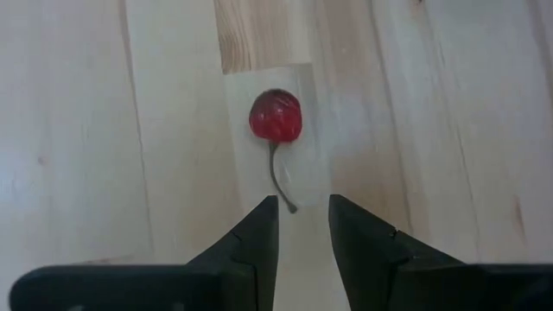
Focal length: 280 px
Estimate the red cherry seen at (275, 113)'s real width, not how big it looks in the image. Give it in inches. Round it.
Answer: Looks like 1 inch.
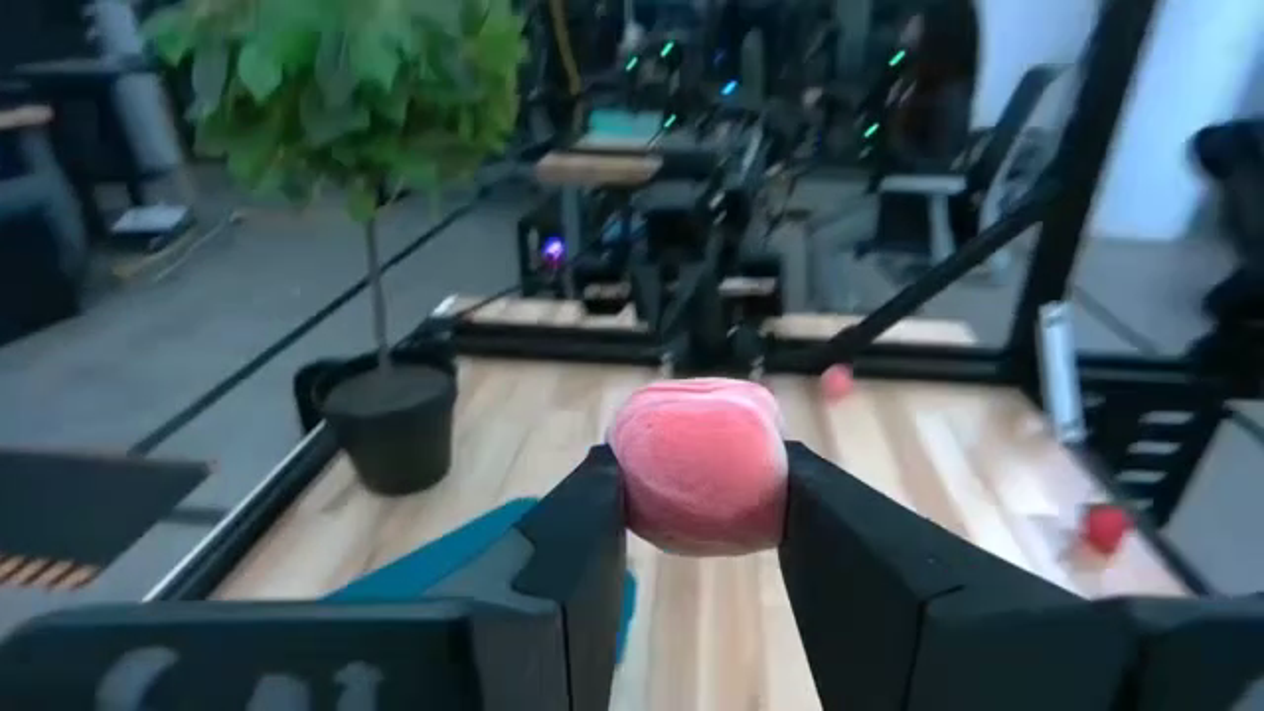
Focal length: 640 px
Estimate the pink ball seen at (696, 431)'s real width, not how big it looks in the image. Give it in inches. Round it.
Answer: Looks like 1 inch.
